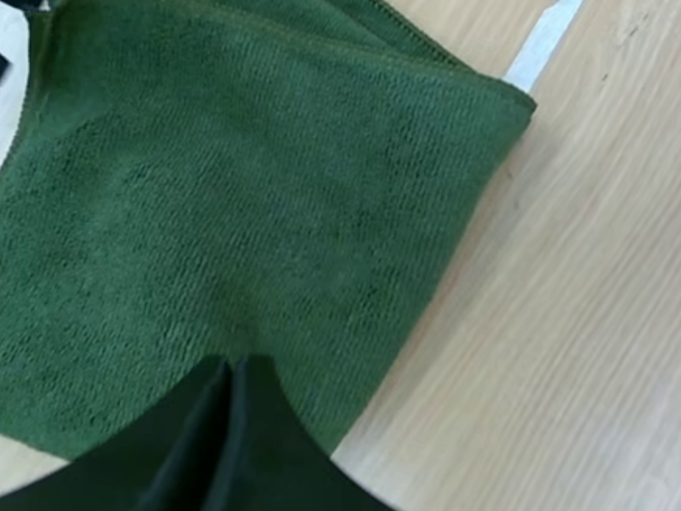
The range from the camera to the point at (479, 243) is 0.248 m.
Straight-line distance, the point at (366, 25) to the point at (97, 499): 0.238 m.
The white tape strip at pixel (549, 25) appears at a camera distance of 0.257 m.
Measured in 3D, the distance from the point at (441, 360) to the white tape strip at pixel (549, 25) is 0.149 m.
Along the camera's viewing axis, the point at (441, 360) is 0.244 m out.
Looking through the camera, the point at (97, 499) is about 0.061 m away.
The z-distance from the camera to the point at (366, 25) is 0.260 m.
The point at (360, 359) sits 0.219 m from the camera.
